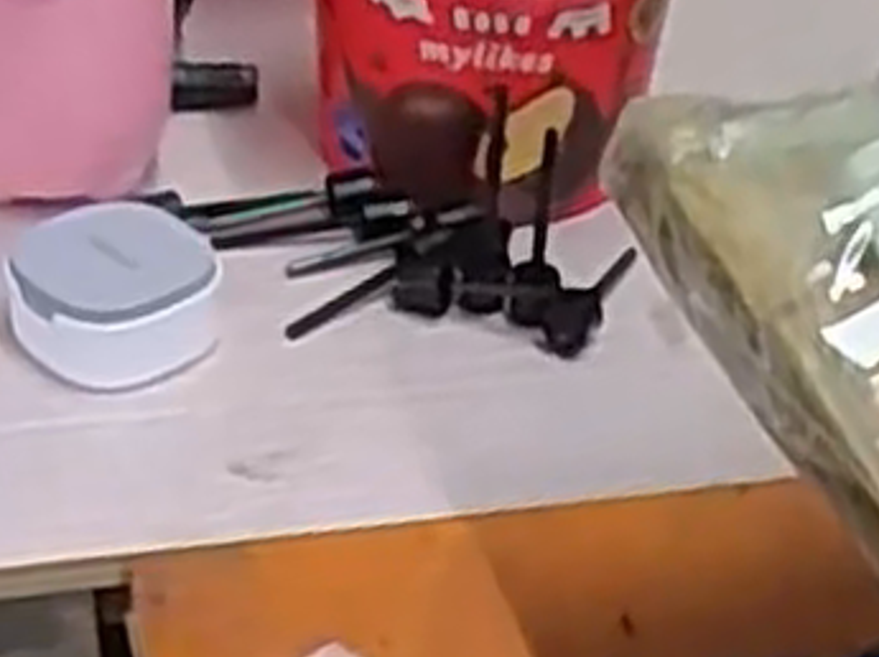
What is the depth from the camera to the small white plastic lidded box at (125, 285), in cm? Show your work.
Edge pixels: (4, 298), (218, 298)
Real size across the line of sight ≈ 6.1 cm
Size in pixels = 218 - 4 = 214 px
Focal length ≈ 1860 px
Distance from the camera = focal length · real size / size in pixels = 1860 · 6.1 / 214 = 53.0 cm
